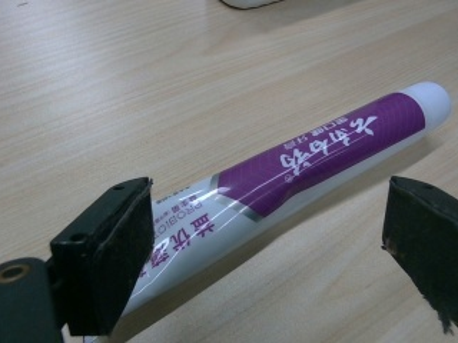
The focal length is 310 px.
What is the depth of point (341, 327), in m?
0.12
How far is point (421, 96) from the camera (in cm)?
16.0
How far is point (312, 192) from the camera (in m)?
0.14
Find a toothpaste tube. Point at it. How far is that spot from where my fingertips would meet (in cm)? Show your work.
Where the fingertips would meet: pixel (271, 192), depth: about 11.4 cm
Toothpaste tube: pixel (213, 215), depth: about 12.6 cm
Ahead = object depth - fingertip depth = 12.6 - 11.4 = 1.2 cm
Right of the fingertips: about -2.2 cm
Down from the fingertips: about 1.0 cm
Straight-line distance = sqrt(ahead^2 + right^2 + down^2) = sqrt(1.2^2 + (-2.2)^2 + 1.0^2) = 2.7 cm
